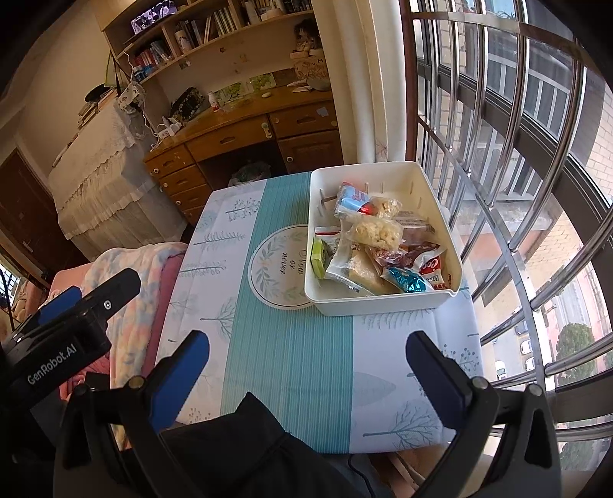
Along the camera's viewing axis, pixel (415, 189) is 48.9 cm out.
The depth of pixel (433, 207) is 39.8 cm.
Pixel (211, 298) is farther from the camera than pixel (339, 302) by 15.6 cm.
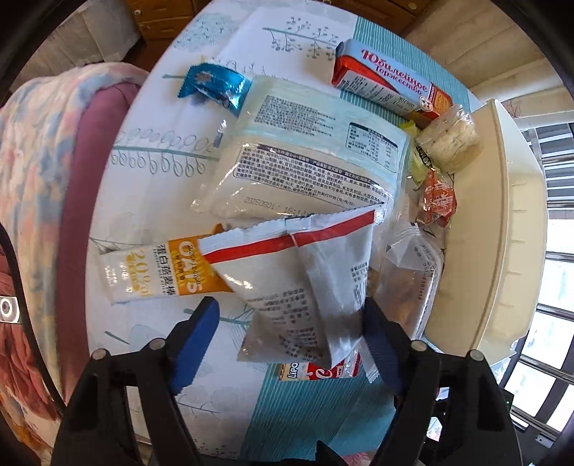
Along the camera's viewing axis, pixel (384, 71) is 14.8 cm out.
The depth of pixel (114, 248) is 15.8 cm.
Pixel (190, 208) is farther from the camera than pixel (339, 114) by 2.3 cm.
